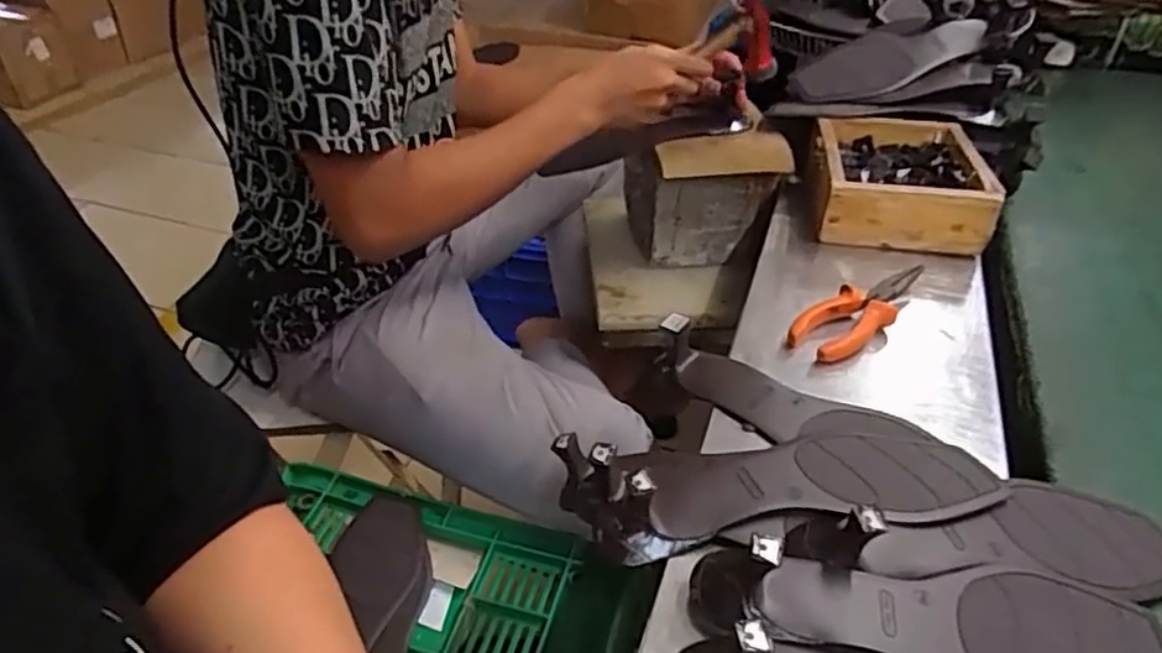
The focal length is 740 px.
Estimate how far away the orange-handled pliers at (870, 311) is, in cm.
61.5
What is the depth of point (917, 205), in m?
0.726
